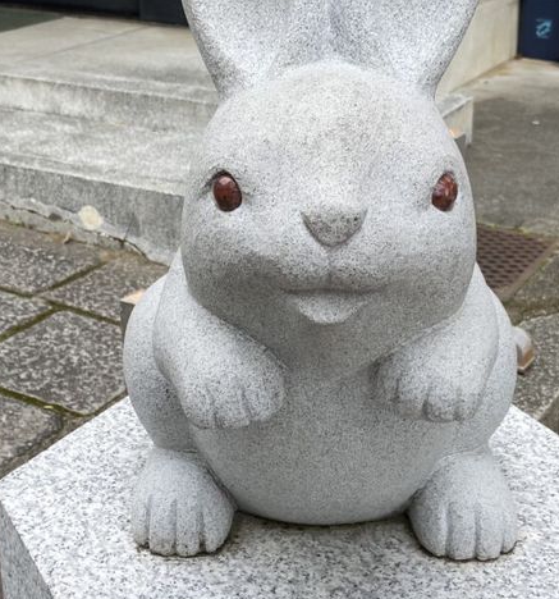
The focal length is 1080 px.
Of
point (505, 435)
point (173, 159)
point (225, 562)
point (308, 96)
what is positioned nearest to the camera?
point (308, 96)

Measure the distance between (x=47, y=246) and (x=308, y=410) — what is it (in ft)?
10.1

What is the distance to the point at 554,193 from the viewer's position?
5.16 m

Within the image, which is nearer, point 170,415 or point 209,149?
point 209,149

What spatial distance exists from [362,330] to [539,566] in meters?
0.69

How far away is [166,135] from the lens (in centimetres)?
524

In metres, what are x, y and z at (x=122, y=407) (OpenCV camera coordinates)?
(-0.38, 0.26, 2.62)

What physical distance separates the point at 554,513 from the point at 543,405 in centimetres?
107

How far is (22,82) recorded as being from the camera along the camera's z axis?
568cm

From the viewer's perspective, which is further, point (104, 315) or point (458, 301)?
point (104, 315)

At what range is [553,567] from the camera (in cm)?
199

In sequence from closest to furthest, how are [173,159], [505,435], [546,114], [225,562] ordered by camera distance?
[225,562] → [505,435] → [173,159] → [546,114]

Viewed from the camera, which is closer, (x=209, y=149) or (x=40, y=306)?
(x=209, y=149)

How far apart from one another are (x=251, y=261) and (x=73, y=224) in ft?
10.7

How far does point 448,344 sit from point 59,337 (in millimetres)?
2375

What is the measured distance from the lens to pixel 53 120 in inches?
217

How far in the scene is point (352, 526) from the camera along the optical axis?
2094 mm

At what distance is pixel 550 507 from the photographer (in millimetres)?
2177

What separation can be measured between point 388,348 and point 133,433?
38.1 inches

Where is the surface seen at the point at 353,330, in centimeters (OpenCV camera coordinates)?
(11, 5, 161)

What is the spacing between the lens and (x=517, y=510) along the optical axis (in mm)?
2144

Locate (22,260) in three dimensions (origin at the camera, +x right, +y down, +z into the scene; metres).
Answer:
(-1.06, -0.16, 4.52)

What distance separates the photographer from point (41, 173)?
4.69 m
